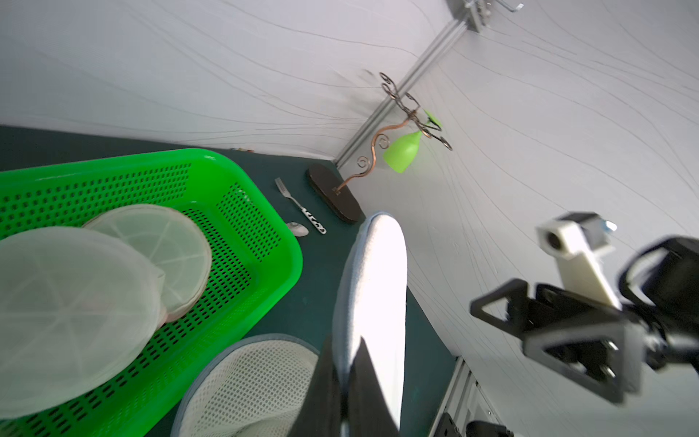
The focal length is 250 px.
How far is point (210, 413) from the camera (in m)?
0.240
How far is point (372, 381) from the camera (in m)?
0.070
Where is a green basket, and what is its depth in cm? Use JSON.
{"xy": [193, 181], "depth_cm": 41.4}
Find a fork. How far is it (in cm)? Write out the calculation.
Position in the image: (280, 184)
Endpoints: (274, 179), (324, 234)
Apparent size = sqrt((324 - 274)^2 + (234 - 179)^2) = 74 px
True size ≈ 18.1 cm
Distance = focal length * true size / apparent size = 250 * 18.1 / 74 = 61.1 cm
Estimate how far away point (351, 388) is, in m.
0.070
